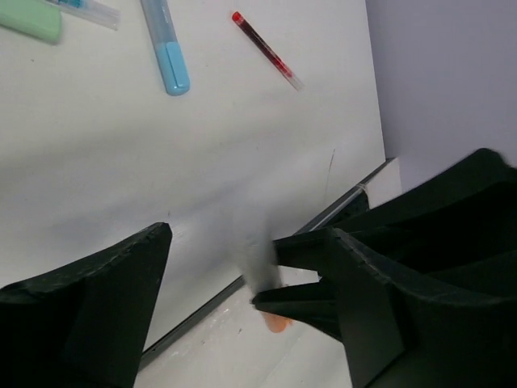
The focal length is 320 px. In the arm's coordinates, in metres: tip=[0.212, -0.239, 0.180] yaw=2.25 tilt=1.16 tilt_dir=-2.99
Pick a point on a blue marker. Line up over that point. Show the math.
Blue marker: at (171, 62)
Spot straight below the gripper: (99, 220)
Gap right in the picture ≈ 0.053 m
Gap up in the picture ≈ 0.145 m
Picture right, in the arm's axes = (cos(yaw), sin(yaw)) = (cos(2.25), sin(2.25)) = (-0.628, 0.778)
Picture up, in the arm's axes = (-sin(yaw), cos(yaw)) = (-0.778, -0.628)
Move = gap right × picture right + gap up × picture up = 0.053 × (-0.628, 0.778) + 0.145 × (-0.778, -0.628) = (-0.146, -0.050) m
New position = tip + move = (0.212, -0.239) + (-0.146, -0.050) = (0.066, -0.289) m
Length of the move = √((-0.146)² + (-0.050)²) = 0.154 m
Already lined up (within 0.02 m)? 0.154 ≥ 0.02, so no
